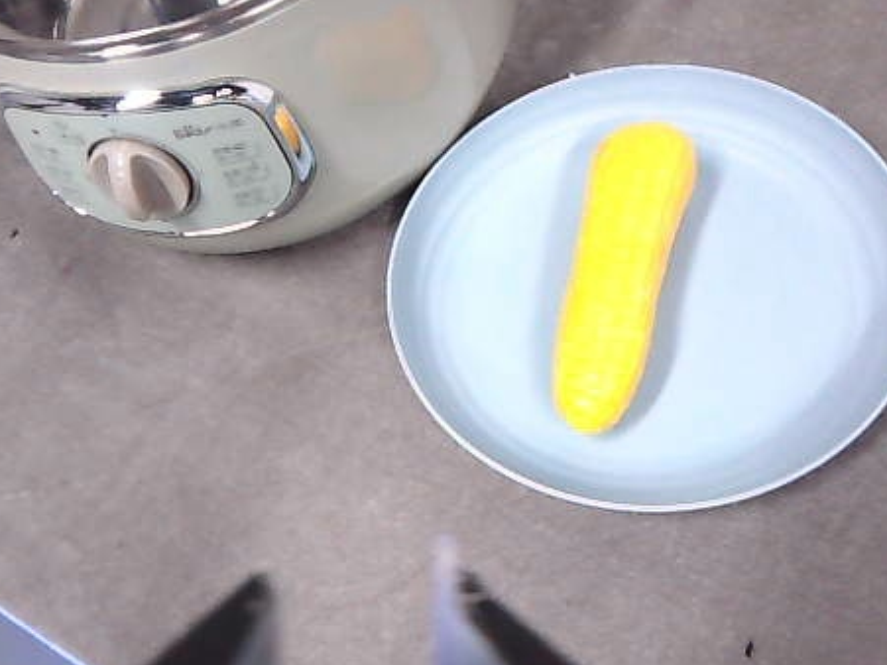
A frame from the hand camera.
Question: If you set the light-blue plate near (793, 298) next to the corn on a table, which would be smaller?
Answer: the corn

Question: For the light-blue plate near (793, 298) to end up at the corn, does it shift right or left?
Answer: left

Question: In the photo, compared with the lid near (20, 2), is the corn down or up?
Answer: down

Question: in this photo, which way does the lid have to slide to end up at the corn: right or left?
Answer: right

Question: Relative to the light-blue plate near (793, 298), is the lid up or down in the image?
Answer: up

